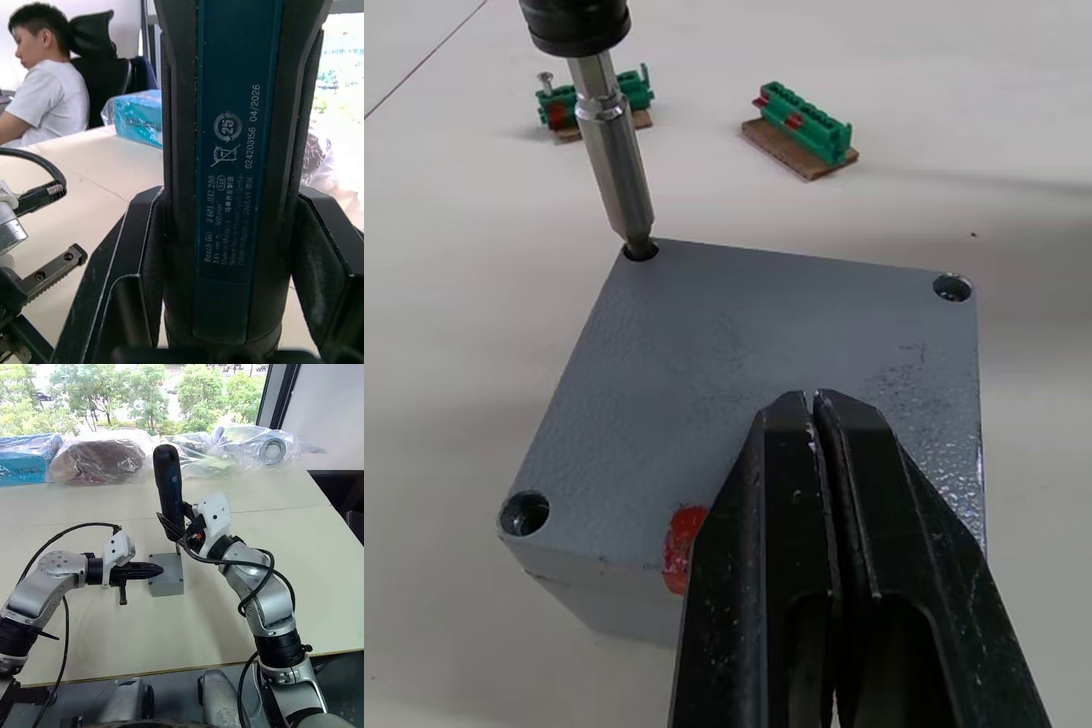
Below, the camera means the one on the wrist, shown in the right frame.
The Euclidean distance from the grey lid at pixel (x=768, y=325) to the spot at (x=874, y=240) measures 10.9 centimetres.
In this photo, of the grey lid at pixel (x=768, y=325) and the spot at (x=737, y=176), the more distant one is the spot at (x=737, y=176).
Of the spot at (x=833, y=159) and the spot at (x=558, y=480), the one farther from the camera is the spot at (x=833, y=159).
